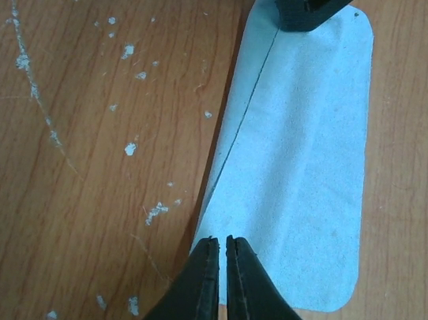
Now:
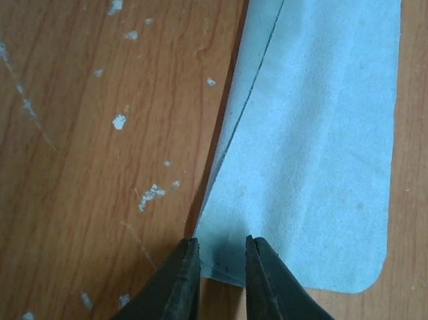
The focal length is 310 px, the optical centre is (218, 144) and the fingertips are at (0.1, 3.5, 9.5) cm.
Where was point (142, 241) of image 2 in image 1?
[148, 251]
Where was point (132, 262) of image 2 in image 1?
[140, 268]
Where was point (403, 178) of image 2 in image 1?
[376, 196]
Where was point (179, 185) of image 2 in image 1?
[180, 203]
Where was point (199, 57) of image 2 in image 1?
[198, 93]
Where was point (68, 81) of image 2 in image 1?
[88, 115]
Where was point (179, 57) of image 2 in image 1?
[181, 94]
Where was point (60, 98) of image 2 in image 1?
[81, 129]
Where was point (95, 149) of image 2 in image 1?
[110, 172]
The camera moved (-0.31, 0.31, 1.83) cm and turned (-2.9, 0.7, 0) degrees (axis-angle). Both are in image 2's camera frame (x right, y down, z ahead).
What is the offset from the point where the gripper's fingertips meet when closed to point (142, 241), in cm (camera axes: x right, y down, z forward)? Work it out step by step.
Same point in image 1: (148, 251)
Lens distortion: small
With the camera's turn undone = (148, 251) rotated by (2.9, -0.7, 0) degrees = (145, 234)
Parallax in y = 234 - 241 = -7 px, too small to triangulate
Depth by eye ≈ 9.7 cm
Right of the camera = (x - centre x) · depth / focal length = (142 - 218) · 9.7 / 310 = -2.4 cm
Down from the camera = (y - centre y) · depth / focal length = (241 - 144) · 9.7 / 310 = 3.0 cm
Offset = (right, down, depth) - fingertips = (-2.4, 3.0, 9.7) - (0.1, 3.5, 9.5) = (-2.5, -0.5, 0.2) cm
Is that point where the fingertips would close? maybe
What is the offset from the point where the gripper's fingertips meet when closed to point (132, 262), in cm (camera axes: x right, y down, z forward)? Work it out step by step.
Same point in image 1: (140, 268)
Lens distortion: small, but the point shifts too little to triangulate reliably
Depth by eye ≈ 9.5 cm
Right of the camera = (x - centre x) · depth / focal length = (132 - 218) · 9.5 / 310 = -2.6 cm
Down from the camera = (y - centre y) · depth / focal length = (262 - 144) · 9.5 / 310 = 3.6 cm
Offset = (right, down, depth) - fingertips = (-2.6, 3.6, 9.5) - (0.1, 3.5, 9.5) = (-2.7, 0.1, 0.0) cm
Is that point where the fingertips would close? maybe
